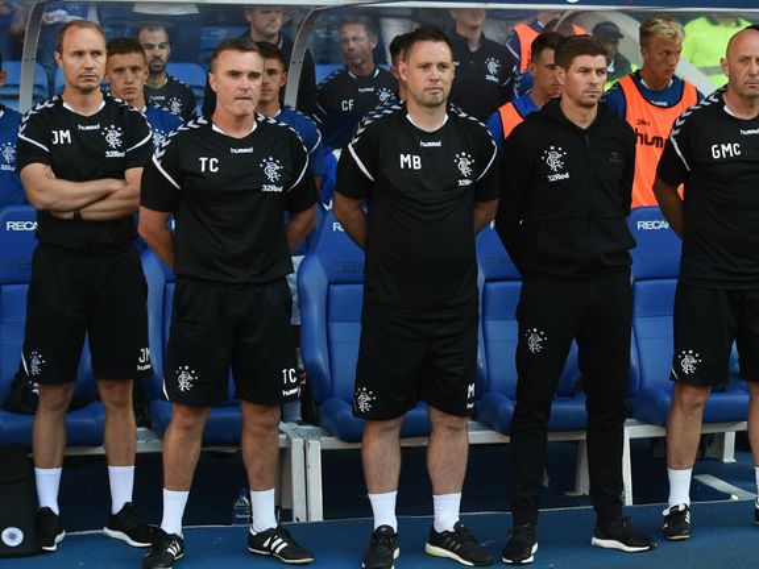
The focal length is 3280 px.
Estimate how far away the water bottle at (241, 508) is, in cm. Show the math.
Endpoints: (242, 489), (242, 524)
Physical size ≈ 14.7 cm
Size in pixels = 524 − 489 = 35 px
Depth = focal length × physical size ÷ size in pixels = 3280 × 14.7 ÷ 35 = 1377.6 cm
